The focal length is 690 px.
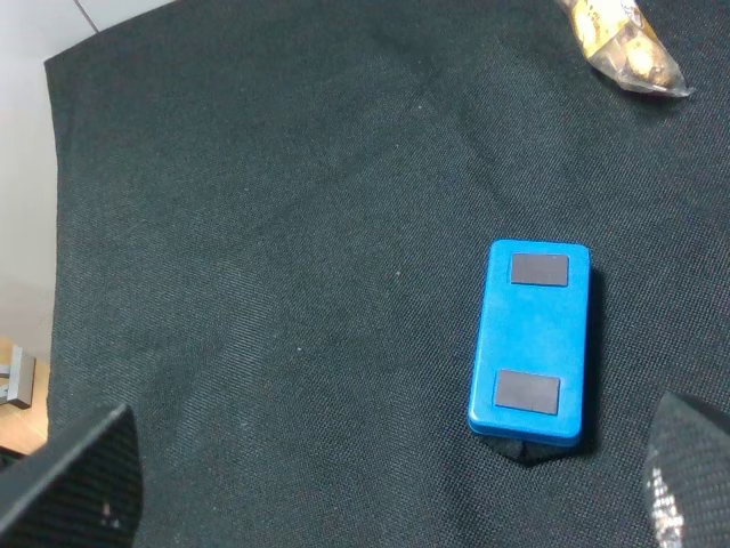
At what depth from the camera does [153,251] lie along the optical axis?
0.46m

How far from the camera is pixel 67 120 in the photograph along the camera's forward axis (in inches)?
22.59

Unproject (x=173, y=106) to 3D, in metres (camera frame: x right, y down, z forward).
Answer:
(-0.146, -0.125, 0.535)

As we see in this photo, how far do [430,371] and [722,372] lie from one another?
0.462ft

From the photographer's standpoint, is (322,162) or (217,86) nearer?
(322,162)

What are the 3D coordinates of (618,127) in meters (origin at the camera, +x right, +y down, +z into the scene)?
(0.154, -0.086, 0.423)

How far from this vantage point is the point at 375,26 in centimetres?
53.0

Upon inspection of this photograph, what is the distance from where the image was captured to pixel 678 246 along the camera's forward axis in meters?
0.38

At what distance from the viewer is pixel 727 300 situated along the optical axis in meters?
0.35

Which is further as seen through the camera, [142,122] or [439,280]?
[142,122]

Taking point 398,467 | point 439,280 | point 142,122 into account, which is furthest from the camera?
point 142,122

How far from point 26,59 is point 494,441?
54.6 centimetres

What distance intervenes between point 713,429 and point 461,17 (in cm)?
45.8

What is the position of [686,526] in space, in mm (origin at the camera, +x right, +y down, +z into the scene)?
(48, 38, 105)

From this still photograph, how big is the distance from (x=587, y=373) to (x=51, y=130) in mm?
524

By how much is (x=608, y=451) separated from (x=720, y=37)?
0.925ft

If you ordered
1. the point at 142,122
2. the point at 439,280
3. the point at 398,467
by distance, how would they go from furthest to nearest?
the point at 142,122, the point at 439,280, the point at 398,467

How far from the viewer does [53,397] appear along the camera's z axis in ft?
1.39

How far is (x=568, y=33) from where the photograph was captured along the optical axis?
47.3 cm

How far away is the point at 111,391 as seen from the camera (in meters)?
0.41

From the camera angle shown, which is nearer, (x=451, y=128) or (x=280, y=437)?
(x=280, y=437)

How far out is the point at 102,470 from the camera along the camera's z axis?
0.327ft
